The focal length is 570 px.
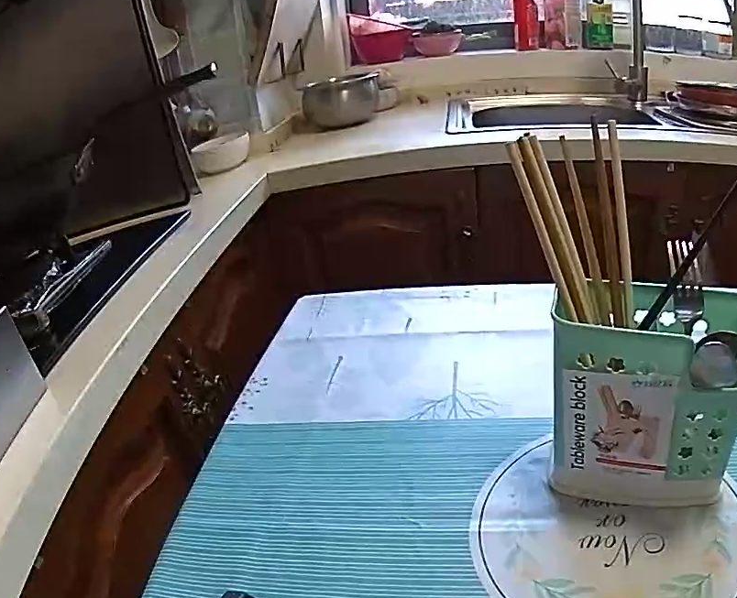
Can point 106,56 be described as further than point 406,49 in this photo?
No

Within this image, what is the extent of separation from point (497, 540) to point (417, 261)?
0.680m

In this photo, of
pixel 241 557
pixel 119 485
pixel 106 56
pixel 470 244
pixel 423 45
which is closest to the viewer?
pixel 241 557

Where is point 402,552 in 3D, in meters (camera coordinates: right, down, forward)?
(0.019, 0.168, 0.350)

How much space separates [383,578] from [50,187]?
2.788ft

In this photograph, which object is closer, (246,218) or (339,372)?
(339,372)

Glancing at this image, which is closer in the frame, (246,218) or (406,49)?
(246,218)

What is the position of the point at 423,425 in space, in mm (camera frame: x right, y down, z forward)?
(46, 105, 460)

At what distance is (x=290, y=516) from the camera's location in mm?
398

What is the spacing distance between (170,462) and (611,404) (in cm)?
46.8

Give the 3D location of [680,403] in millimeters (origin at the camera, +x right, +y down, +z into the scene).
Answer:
(183, 56, 293)

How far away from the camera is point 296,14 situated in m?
1.075

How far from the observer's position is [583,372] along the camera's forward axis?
0.306 m

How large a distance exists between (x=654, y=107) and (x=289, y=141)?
77.5cm

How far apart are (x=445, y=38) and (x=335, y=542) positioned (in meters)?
1.272

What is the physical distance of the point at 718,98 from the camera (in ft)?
3.039

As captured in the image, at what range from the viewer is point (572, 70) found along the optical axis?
4.202ft

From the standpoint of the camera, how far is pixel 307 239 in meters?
0.992

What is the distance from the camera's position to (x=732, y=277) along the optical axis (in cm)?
89.6

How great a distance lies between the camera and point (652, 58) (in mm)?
1226

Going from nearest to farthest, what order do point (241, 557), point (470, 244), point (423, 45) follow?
point (241, 557)
point (470, 244)
point (423, 45)

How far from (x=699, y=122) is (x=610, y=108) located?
0.205 metres

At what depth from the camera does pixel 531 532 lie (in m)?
0.341
